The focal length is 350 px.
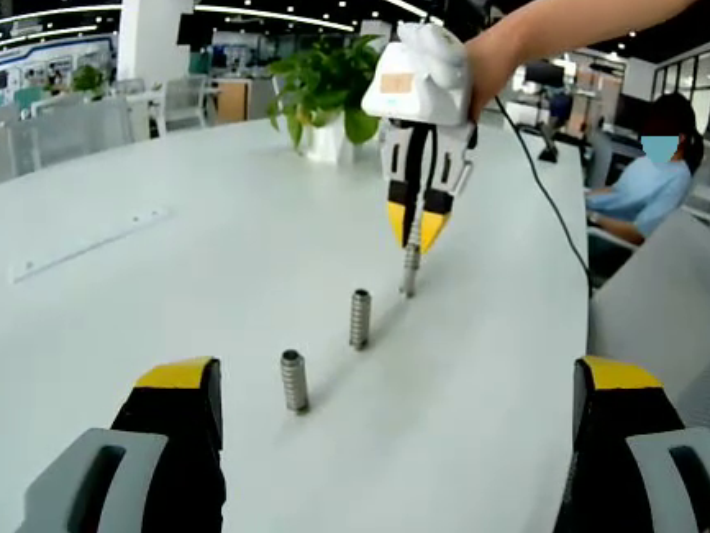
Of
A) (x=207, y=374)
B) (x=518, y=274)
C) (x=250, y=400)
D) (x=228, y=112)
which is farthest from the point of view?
(x=228, y=112)

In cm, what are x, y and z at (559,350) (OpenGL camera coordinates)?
(19.9, -9.0, -29.7)

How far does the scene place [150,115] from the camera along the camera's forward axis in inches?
92.21

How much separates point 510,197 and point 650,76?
6529 millimetres

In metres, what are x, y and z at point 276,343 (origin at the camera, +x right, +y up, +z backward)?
(-0.069, -0.068, -0.297)

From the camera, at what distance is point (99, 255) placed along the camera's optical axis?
0.374m

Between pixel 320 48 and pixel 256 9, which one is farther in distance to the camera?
pixel 256 9

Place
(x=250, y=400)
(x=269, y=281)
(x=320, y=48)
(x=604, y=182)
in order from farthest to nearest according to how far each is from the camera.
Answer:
(x=604, y=182)
(x=320, y=48)
(x=269, y=281)
(x=250, y=400)

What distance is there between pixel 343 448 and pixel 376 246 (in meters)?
0.291

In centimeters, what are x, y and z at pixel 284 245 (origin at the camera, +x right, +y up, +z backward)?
(-9.1, 2.6, -44.5)

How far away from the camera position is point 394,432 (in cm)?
22.9

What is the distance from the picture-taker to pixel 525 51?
233 millimetres

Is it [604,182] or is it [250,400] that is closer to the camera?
[250,400]

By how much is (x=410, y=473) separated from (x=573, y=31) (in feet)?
1.201

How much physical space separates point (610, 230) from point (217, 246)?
1112 millimetres

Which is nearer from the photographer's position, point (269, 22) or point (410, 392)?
point (410, 392)

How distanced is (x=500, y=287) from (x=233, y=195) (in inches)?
17.79

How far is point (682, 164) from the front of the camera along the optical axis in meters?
0.712

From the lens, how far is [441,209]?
0.978ft

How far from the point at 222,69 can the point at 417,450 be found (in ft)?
21.268

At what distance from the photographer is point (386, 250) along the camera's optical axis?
45.3 cm

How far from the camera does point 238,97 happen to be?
4153 mm

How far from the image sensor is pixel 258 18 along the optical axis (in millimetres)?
4864
